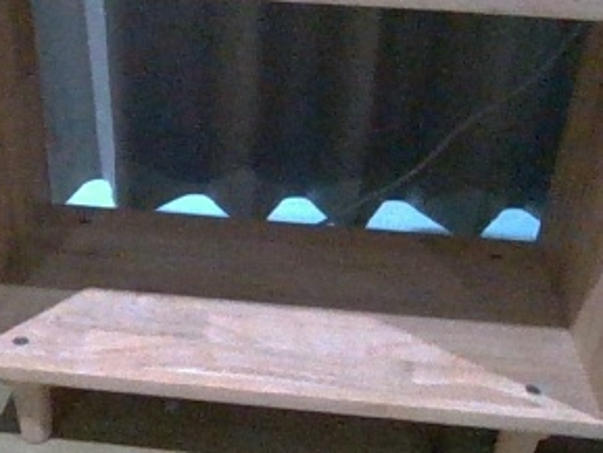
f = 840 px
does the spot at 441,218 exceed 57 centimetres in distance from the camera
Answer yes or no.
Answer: Yes
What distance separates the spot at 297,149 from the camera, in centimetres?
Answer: 98.9 centimetres
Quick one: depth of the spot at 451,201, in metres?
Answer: 1.012 metres
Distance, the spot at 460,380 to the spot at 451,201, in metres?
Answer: 0.312 metres
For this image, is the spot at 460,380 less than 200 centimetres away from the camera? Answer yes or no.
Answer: Yes
